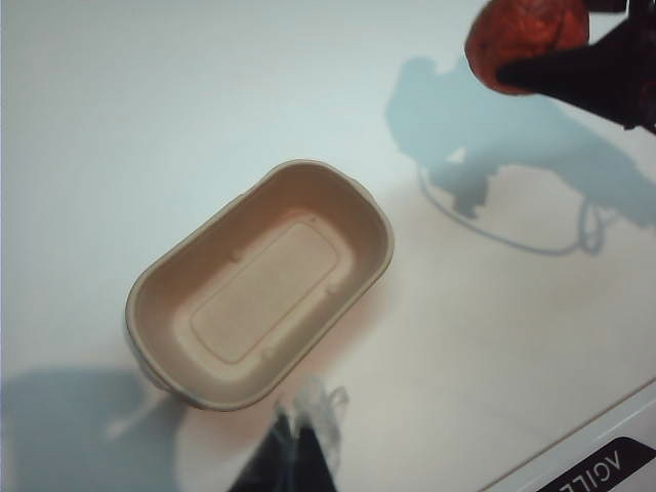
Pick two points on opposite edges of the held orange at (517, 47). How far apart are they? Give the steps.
True size ≈ 6.7 cm
Edges: (464, 47), (573, 47)
Apparent size = 573 - 464 = 109 px
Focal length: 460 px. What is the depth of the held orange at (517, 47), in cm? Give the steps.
Depth = focal length * true size / apparent size = 460 * 6.7 / 109 = 28.3 cm
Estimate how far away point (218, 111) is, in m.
0.409
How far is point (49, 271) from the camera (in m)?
0.342
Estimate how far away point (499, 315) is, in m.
0.390
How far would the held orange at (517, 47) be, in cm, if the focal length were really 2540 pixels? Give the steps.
Depth = focal length * true size / apparent size = 2540 * 6.7 / 109 = 156.1 cm
